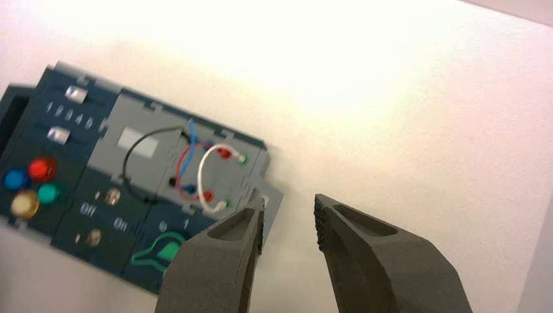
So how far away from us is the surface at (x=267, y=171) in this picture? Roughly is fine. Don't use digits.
four hundred twenty-five millimetres
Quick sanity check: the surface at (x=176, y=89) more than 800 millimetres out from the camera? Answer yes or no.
no
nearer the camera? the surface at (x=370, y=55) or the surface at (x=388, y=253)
the surface at (x=388, y=253)
